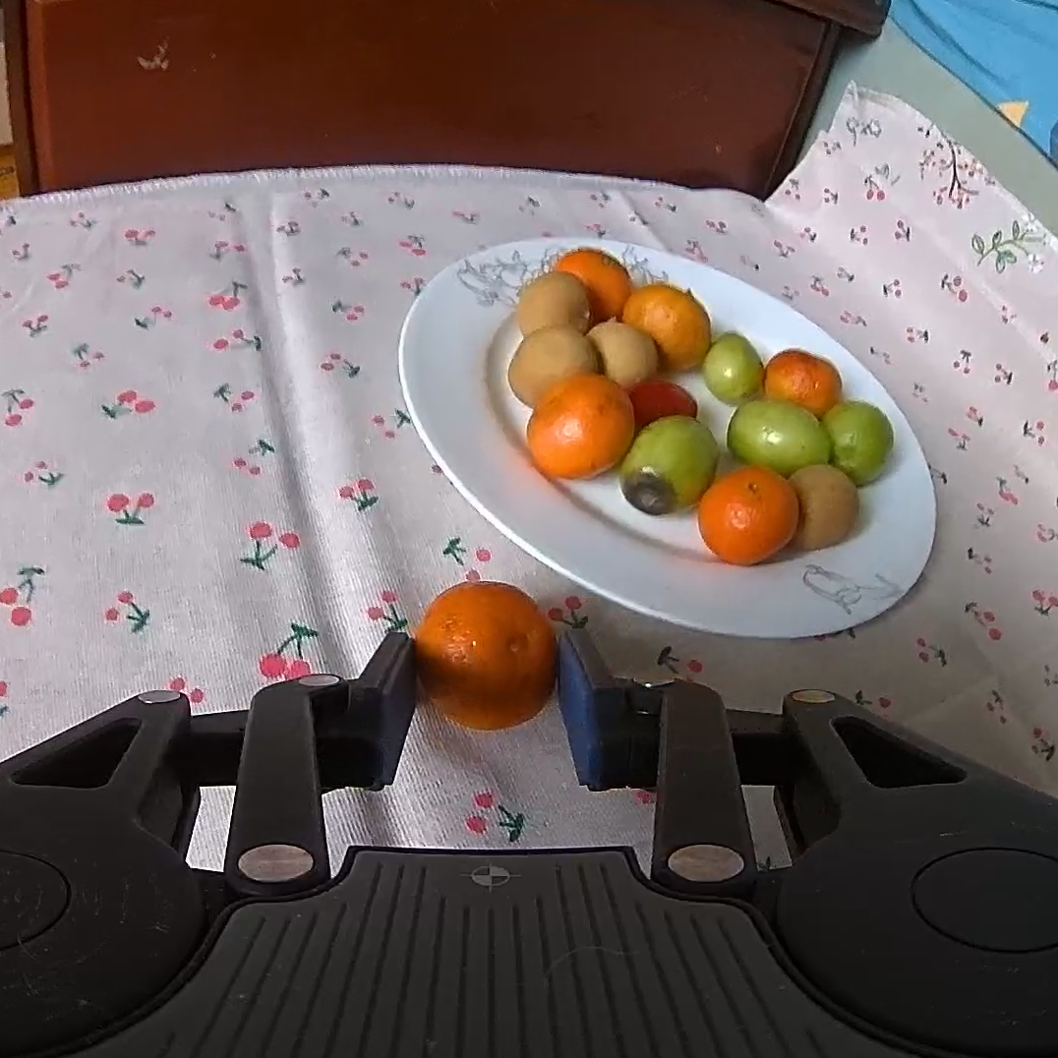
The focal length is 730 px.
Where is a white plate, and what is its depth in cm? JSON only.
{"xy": [630, 558], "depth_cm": 19.6}
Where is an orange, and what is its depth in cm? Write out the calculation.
Pixel: (483, 642)
Edges: (485, 582), (485, 730)
Span in pixels = 730 - 582 = 148 px
Real span ≈ 3.1 cm
Depth = focal length * real span / span in pixels = 730 * 3.1 / 148 = 15.3 cm
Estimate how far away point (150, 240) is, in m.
0.282
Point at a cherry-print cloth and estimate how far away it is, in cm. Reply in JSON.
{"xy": [40, 460], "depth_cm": 19.4}
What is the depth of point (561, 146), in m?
0.371
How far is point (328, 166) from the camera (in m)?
0.339
